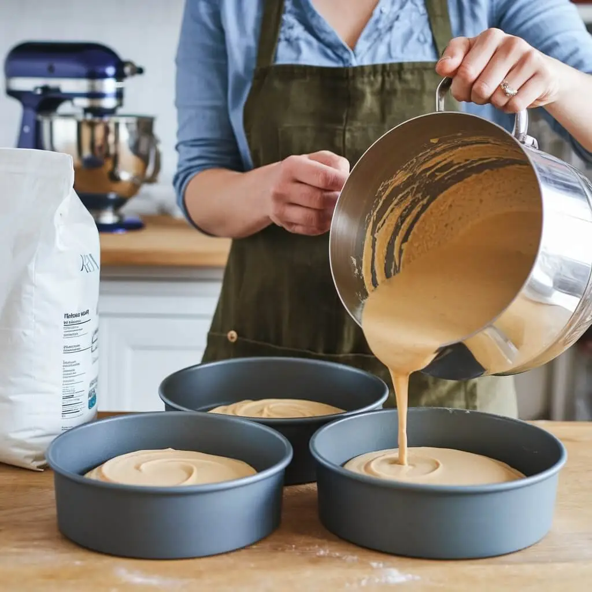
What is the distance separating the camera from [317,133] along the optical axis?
129cm

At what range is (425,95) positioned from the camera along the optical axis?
1254 mm

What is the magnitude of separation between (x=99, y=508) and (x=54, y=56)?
1.57 m

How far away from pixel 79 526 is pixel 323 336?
0.61 metres

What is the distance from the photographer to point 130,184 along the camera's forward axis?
210 centimetres

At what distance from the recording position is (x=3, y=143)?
94.1 inches

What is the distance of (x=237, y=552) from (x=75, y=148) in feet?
4.82

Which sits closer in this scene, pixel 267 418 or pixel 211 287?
pixel 267 418

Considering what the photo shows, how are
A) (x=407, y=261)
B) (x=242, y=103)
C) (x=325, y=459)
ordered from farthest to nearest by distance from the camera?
(x=242, y=103)
(x=407, y=261)
(x=325, y=459)

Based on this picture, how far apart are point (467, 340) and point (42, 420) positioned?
46 centimetres

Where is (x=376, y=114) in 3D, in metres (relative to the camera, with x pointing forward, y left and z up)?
(1.27, -0.12, 0.26)

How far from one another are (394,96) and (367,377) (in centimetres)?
43

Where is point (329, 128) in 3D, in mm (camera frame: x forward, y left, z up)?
(1282, -49, 247)

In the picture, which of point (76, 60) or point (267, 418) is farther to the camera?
point (76, 60)

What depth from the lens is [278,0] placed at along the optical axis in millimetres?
1300

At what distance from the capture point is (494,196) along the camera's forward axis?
0.90m

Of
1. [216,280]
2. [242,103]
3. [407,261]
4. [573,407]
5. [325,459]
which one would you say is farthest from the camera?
[573,407]

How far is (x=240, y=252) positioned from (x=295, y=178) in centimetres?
38

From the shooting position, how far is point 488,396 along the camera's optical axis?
1270 mm

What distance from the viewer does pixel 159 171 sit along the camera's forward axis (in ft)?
7.88

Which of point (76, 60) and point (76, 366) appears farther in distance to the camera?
point (76, 60)

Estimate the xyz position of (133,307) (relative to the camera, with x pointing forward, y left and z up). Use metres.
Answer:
(1.94, 0.36, -0.03)

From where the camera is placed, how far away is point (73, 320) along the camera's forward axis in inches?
36.3
